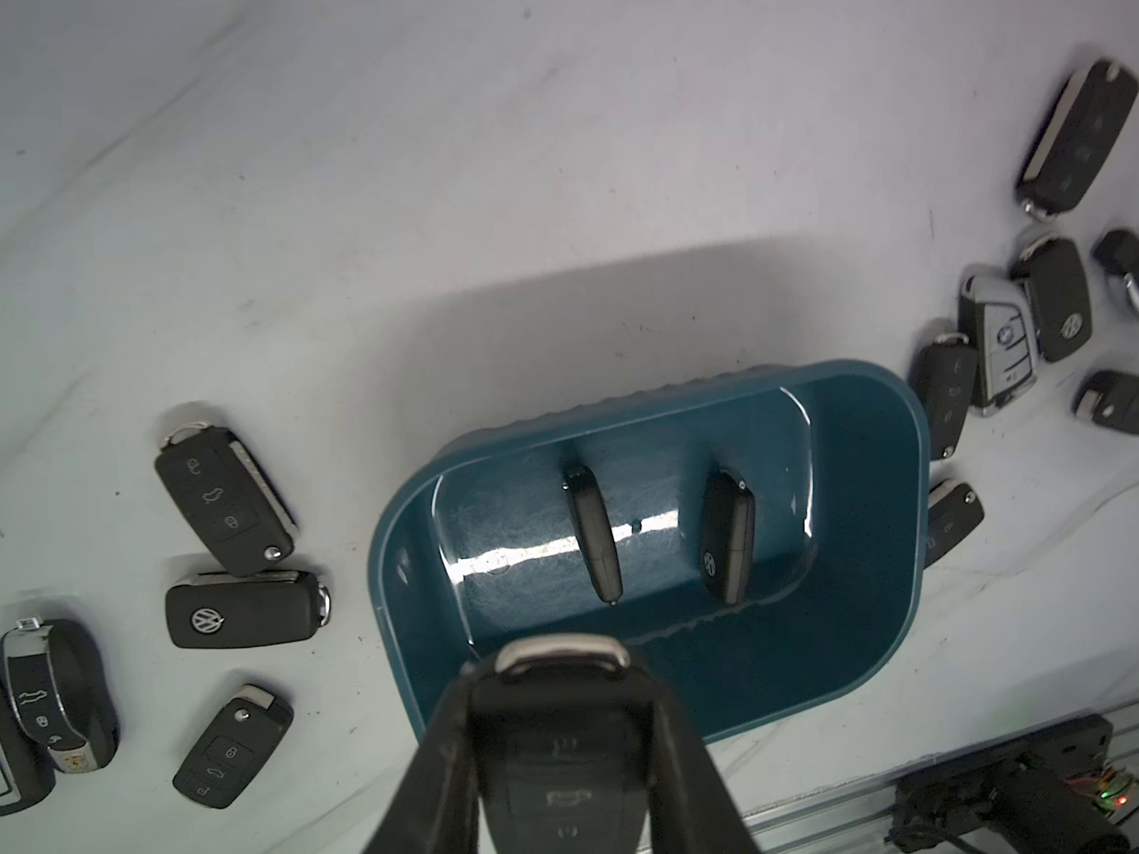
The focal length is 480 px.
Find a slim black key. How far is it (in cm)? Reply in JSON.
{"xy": [229, 754], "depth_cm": 24.3}
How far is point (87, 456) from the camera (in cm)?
20.8
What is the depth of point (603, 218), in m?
0.221
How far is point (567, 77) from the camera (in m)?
0.202
